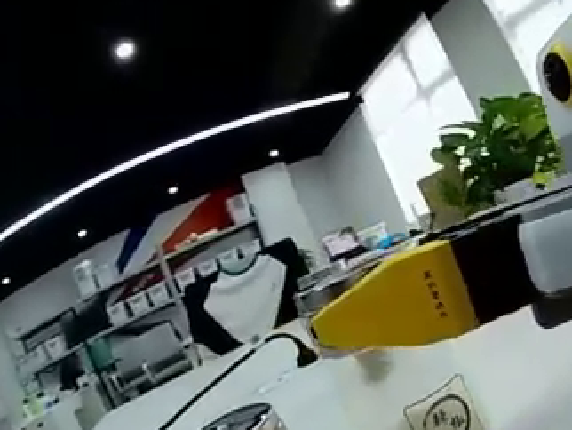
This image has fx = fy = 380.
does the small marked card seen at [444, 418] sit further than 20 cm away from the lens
no
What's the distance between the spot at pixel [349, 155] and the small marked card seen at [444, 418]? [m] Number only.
5.25
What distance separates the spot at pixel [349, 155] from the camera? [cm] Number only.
522
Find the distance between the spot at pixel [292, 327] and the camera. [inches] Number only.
38
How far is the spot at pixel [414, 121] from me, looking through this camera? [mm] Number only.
3643
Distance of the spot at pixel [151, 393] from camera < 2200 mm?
yes
